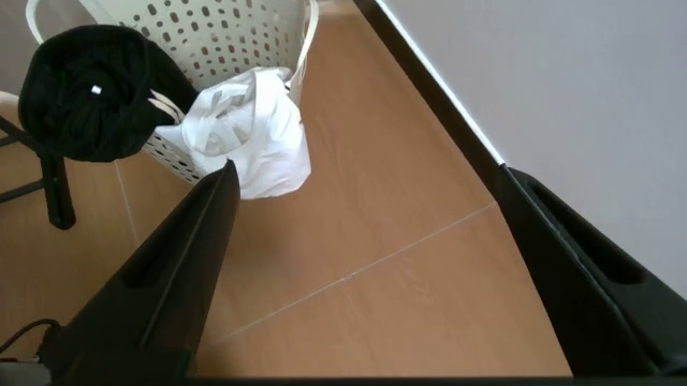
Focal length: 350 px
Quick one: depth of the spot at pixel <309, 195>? 86.5 centimeters
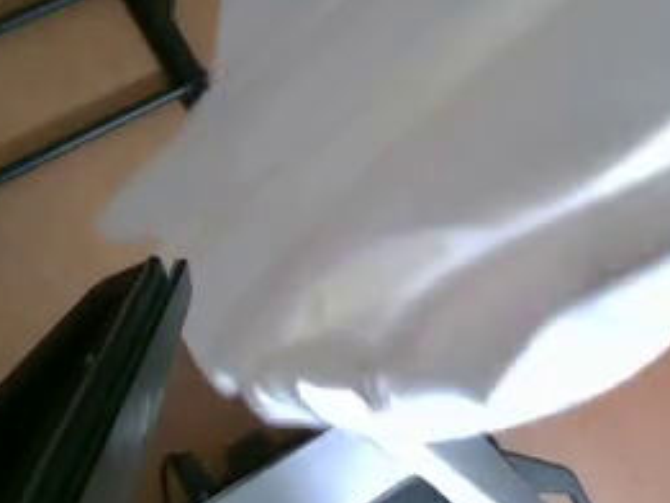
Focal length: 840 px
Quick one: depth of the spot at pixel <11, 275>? 108.9 centimeters
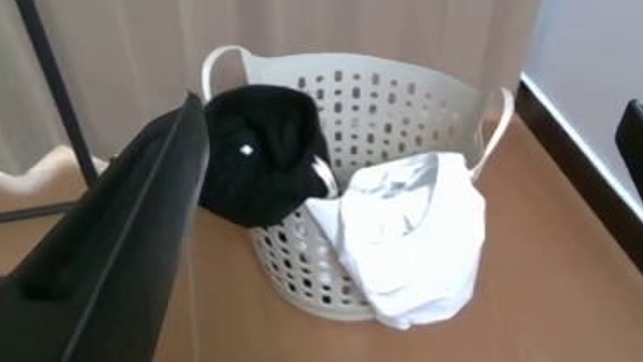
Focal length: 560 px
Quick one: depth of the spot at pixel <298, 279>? 91.2 centimeters
